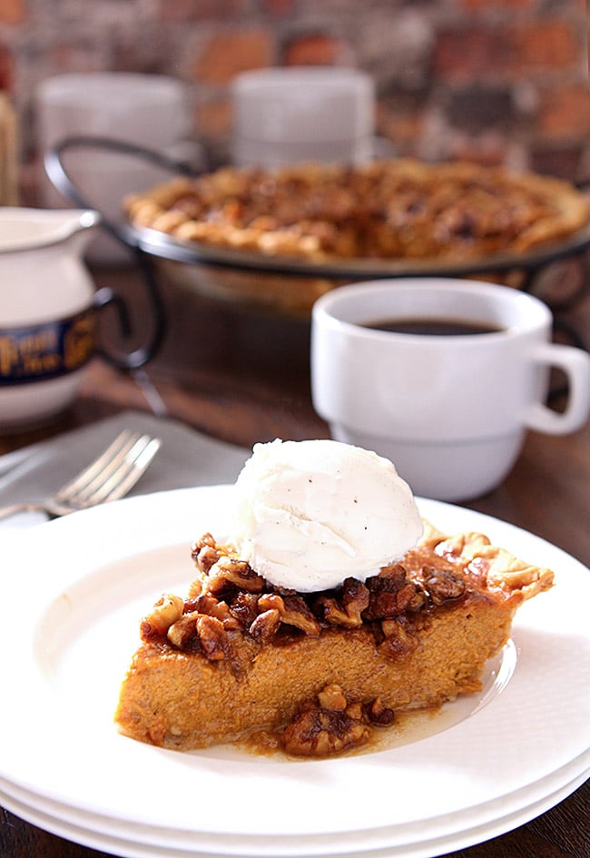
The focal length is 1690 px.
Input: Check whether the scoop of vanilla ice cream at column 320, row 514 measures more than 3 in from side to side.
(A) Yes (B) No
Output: B
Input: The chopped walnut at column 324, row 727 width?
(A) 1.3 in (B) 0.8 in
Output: B
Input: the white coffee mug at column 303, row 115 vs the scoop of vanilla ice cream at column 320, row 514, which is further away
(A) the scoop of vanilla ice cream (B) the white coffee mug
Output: B
